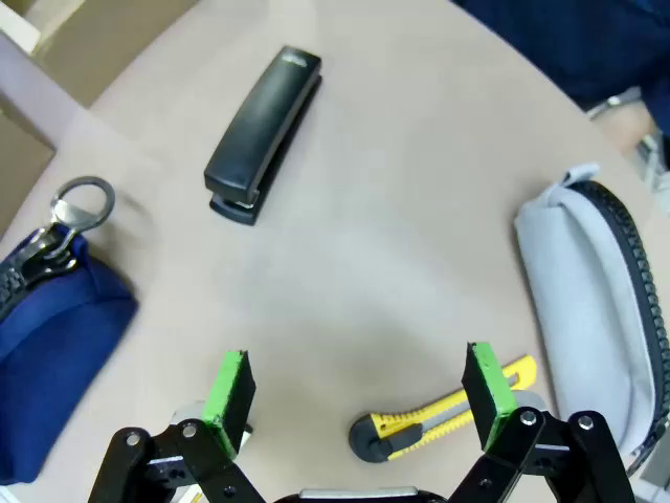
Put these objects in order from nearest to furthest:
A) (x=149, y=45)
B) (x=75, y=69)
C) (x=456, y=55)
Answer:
(x=75, y=69) < (x=149, y=45) < (x=456, y=55)

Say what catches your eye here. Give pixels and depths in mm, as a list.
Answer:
- yellow utility knife (439, 418): 244 mm
- black stapler (262, 137): 205 mm
- grey pouch (592, 303): 207 mm

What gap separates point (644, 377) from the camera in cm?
18.0

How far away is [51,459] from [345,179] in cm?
31.3

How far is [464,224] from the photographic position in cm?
26.1

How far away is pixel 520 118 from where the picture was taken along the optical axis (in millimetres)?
276

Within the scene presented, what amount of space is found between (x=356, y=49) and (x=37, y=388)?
32.7cm

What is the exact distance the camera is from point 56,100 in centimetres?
23.5

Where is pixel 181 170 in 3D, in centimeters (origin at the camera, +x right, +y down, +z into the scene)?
(-10.4, -6.1, 24.2)

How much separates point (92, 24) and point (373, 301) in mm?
269

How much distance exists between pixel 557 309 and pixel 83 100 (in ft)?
1.235

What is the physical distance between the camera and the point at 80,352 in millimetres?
190

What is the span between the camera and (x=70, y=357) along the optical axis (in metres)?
0.186

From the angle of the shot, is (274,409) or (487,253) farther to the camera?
(487,253)

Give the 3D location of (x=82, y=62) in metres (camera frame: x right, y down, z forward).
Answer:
(-0.175, -0.137, 0.199)

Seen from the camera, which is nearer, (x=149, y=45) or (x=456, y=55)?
(x=149, y=45)

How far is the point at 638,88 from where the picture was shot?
31.2cm

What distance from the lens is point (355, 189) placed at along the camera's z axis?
10.01 inches
